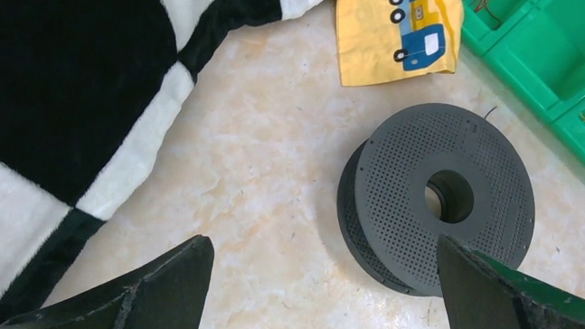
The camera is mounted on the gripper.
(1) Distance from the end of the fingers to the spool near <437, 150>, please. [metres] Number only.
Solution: 0.281
